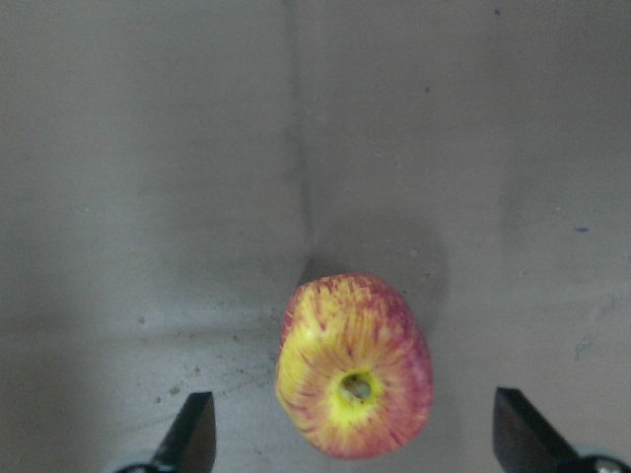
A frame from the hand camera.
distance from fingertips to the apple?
10 millimetres
